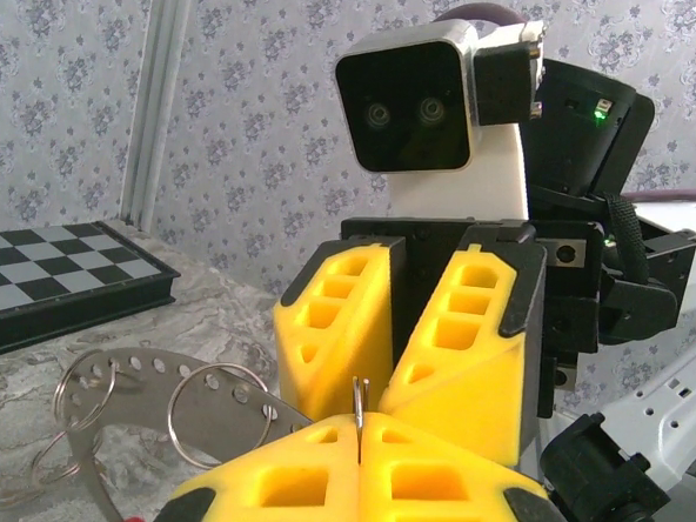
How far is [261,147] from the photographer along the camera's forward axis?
2.546 feet

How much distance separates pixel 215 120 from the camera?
0.790 m

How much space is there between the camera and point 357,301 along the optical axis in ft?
0.425

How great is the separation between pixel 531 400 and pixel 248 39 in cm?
75.9

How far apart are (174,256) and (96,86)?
28.3 centimetres

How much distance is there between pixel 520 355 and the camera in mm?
103

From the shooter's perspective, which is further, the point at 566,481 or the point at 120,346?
the point at 120,346

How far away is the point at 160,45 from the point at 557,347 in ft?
2.668

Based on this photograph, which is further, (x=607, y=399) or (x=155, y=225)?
(x=155, y=225)

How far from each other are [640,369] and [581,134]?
59.5cm

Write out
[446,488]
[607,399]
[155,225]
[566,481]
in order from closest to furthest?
[446,488] → [566,481] → [607,399] → [155,225]

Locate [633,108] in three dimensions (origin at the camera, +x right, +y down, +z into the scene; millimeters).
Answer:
(131, -70, 211)

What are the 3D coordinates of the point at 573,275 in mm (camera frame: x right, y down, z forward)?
(76, 5, 155)

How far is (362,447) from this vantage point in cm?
7.5

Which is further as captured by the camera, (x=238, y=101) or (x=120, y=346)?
(x=238, y=101)

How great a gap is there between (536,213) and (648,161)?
0.502m

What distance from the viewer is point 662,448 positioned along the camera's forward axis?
0.357 meters

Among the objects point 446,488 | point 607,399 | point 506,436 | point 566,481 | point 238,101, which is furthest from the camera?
point 238,101

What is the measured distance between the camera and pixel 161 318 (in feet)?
1.931

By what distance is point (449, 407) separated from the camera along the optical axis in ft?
0.326

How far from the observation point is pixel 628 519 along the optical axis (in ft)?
1.144

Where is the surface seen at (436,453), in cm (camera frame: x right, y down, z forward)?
(1.4, 3.0, 7.2)

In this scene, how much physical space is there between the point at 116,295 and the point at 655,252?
53.6 centimetres
